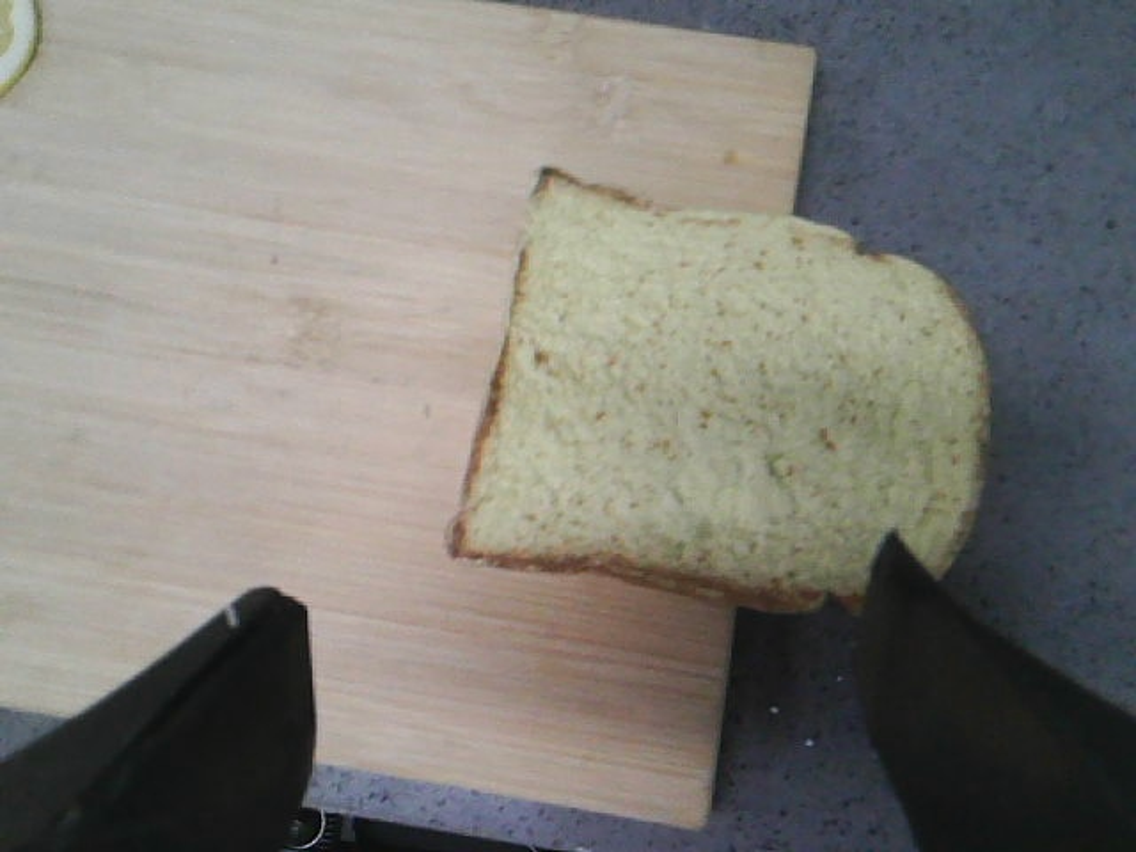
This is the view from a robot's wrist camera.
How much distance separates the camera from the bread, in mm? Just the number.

251

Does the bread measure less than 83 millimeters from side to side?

no

